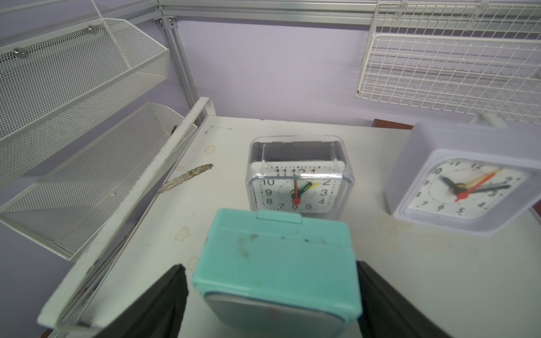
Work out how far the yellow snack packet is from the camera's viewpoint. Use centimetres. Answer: The camera can't see the yellow snack packet from here.
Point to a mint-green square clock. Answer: (278, 263)
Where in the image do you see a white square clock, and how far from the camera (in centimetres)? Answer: (465, 187), 11.3 centimetres
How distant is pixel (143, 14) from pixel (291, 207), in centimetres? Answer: 55.4 centimetres.
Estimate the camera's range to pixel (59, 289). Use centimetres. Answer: 9.9 centimetres.
